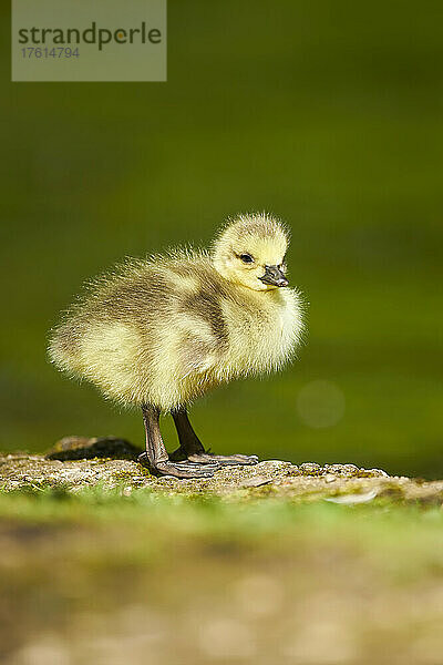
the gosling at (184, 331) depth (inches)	33.5
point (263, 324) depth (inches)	34.6
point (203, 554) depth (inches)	24.0
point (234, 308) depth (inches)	34.3
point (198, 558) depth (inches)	23.9
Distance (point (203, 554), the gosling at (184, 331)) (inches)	10.2
